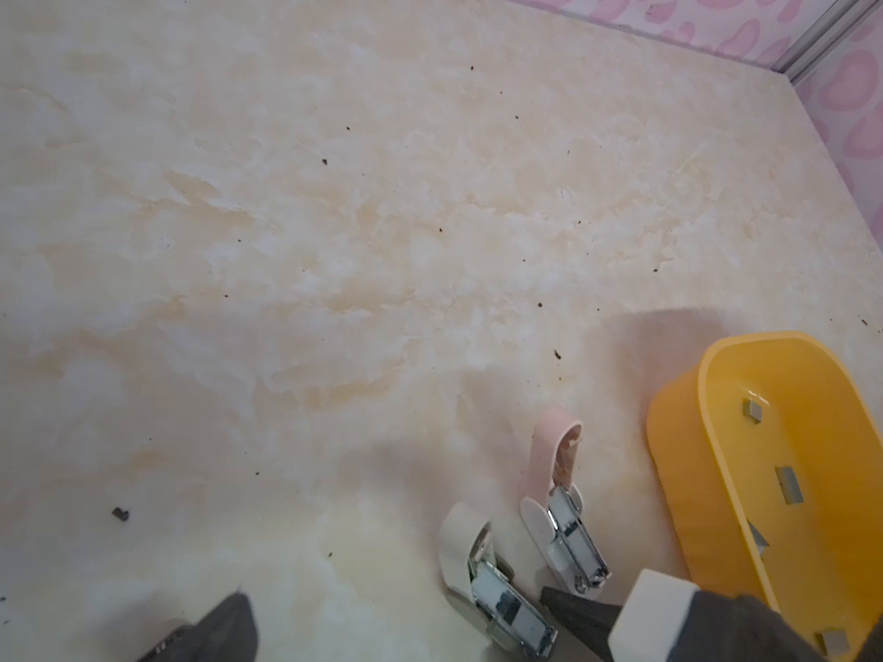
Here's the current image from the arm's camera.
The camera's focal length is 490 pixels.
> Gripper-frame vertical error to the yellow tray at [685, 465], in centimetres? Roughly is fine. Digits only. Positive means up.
-11
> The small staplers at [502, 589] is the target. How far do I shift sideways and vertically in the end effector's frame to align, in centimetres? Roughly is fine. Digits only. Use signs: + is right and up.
[1, -13]
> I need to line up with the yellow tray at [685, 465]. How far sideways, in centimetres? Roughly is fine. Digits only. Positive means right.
13
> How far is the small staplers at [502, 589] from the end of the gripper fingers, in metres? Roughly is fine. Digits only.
0.17
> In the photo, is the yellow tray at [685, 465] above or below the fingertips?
above
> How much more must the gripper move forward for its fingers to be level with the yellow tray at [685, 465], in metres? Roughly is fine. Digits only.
0.18
